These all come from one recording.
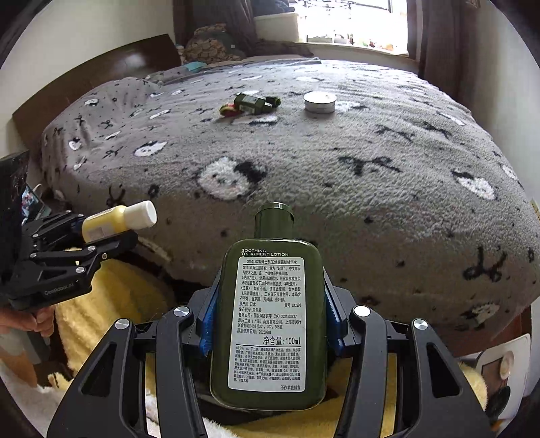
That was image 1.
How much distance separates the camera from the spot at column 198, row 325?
about 70 mm
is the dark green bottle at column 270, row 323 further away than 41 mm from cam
yes
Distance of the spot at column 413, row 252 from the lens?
about 179 mm
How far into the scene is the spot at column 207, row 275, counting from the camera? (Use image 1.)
about 344 mm
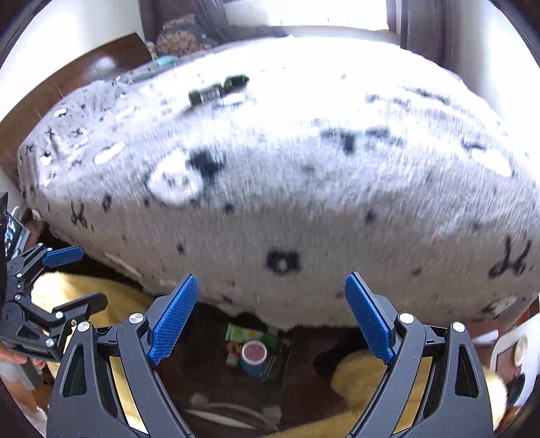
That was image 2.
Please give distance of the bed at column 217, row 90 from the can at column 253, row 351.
about 594 mm
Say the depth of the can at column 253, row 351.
about 464 mm
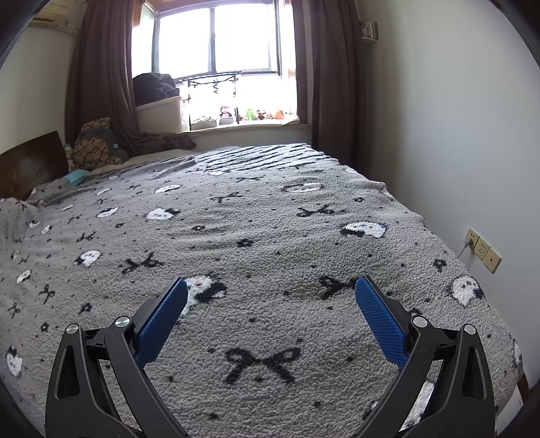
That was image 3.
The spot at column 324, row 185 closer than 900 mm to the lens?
yes
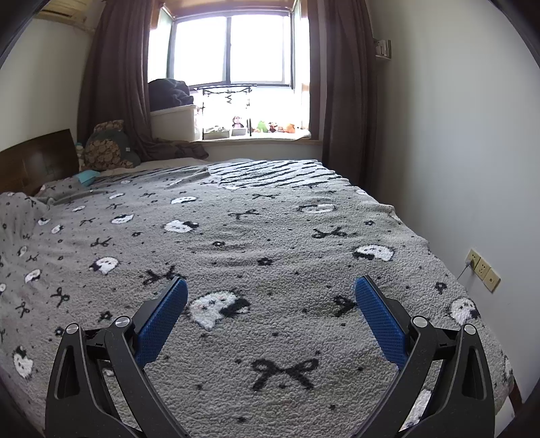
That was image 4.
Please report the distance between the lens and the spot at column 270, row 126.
about 2154 mm
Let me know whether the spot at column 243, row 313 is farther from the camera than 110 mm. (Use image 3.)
yes
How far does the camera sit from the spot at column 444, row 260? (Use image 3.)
about 278 mm
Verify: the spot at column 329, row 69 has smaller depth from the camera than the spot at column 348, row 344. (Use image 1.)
no
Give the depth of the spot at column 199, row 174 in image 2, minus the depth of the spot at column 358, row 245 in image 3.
-167 mm
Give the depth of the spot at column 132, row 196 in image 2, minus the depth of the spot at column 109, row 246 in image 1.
58 mm
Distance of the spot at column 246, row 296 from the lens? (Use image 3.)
about 273 mm
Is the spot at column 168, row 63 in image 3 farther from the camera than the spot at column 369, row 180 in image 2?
yes
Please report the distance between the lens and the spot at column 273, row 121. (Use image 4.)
about 2136 mm
